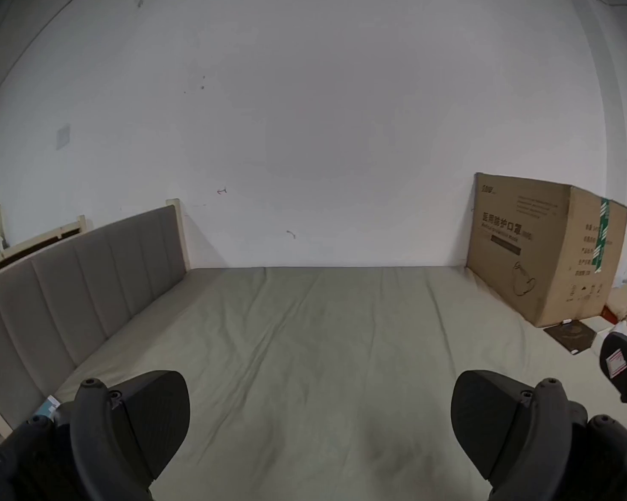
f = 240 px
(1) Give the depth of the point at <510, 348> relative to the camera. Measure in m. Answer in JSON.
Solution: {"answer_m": 0.500}
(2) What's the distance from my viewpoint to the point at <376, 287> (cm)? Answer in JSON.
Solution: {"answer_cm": 93.4}
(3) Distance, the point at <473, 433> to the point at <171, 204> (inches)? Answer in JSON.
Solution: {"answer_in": 52.5}
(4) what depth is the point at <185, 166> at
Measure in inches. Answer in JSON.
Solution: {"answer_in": 42.1}
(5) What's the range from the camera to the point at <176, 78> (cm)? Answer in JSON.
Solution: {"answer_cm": 92.4}
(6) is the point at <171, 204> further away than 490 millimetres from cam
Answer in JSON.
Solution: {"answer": true}
